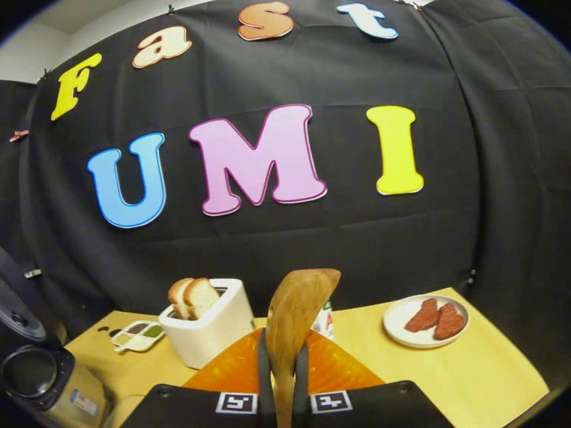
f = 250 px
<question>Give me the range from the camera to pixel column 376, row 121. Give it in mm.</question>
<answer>666 millimeters</answer>
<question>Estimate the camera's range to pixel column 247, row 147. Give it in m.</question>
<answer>0.680 meters</answer>
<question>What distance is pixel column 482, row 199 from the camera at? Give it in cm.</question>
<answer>68.5 centimeters</answer>
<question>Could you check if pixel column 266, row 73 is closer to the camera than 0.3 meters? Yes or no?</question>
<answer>no</answer>
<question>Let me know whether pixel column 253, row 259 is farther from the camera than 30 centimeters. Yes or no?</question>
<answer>yes</answer>
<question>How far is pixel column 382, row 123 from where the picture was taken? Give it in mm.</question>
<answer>666 millimeters</answer>
